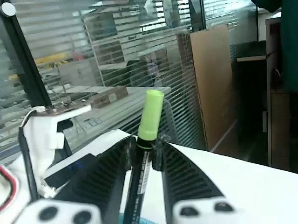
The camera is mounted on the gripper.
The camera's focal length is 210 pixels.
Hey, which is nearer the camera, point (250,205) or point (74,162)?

point (250,205)

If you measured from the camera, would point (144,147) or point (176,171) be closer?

point (176,171)

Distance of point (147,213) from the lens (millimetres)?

approximately 376 mm

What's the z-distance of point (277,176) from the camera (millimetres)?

approximately 396 mm

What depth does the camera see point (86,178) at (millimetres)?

approximately 95 mm

